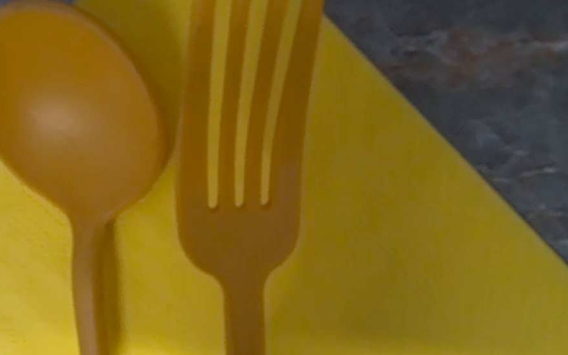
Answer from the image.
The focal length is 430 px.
**Question:** Need depth of pixel (220, 81) from the camera.
**Answer:** approximately 8.7 cm

**Question:** what depth is pixel (231, 34) at
**Answer:** approximately 8.7 cm

**Question:** Is the distance from the camera to pixel (121, 318) greater than the distance to pixel (224, 265)? Yes or no?
**Answer:** yes

**Question:** How far off is pixel (121, 318) from pixel (398, 83)?
**Answer:** approximately 8.5 cm

**Question:** Could you estimate how far pixel (441, 15) is from the camera?
**Answer:** approximately 9.1 cm

**Question:** What distance is there between pixel (224, 265) and pixel (231, 34)?
**Answer:** approximately 4.3 cm

**Question:** Pixel (137, 161) — depth?
**Answer:** approximately 9.0 cm

